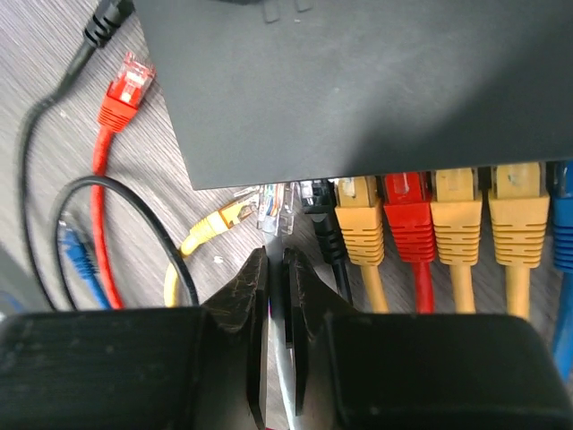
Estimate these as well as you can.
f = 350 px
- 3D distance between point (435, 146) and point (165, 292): 15.9 cm
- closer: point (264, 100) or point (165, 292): point (264, 100)
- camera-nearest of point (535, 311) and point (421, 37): point (421, 37)
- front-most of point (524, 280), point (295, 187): point (524, 280)
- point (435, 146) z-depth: 8.6 cm
